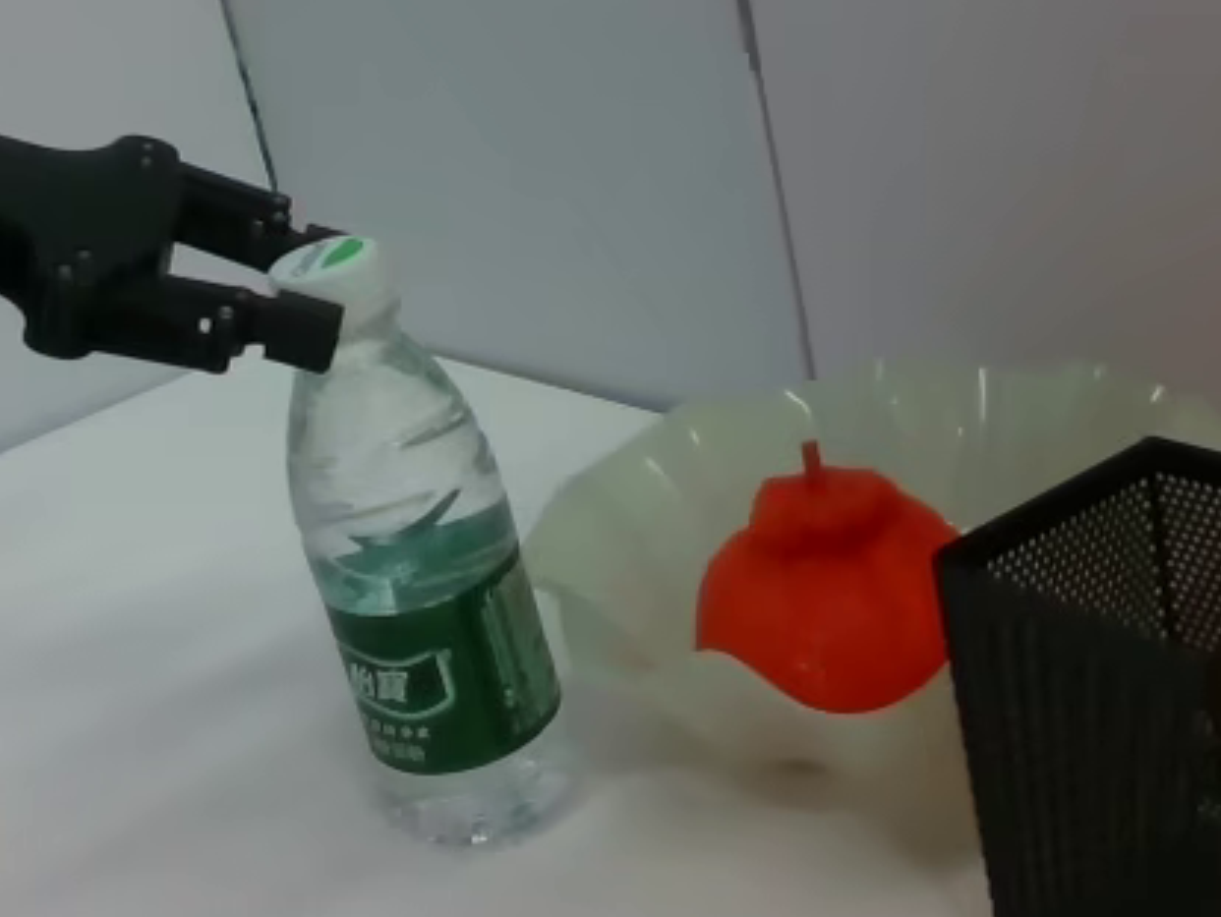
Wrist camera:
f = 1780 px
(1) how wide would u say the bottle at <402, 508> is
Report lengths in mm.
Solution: 58 mm
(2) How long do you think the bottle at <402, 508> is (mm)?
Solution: 182 mm
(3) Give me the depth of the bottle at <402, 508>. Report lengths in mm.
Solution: 491 mm
